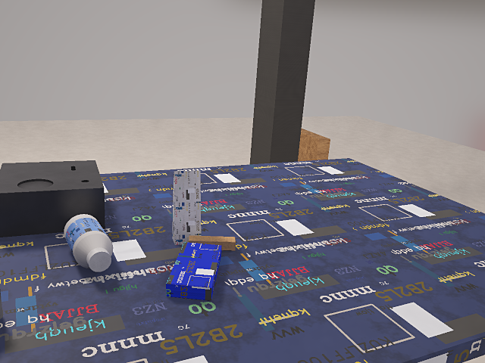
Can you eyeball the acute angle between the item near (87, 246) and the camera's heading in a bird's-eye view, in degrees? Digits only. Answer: 31
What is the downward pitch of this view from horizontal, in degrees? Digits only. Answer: 18
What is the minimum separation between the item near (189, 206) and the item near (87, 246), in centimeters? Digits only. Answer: 10.8
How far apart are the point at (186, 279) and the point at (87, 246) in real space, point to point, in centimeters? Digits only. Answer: 14.5
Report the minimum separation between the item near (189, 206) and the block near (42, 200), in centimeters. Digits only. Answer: 11.8
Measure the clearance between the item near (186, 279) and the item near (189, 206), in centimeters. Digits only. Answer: 3.2
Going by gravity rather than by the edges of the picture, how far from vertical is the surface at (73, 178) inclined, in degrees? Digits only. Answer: 90
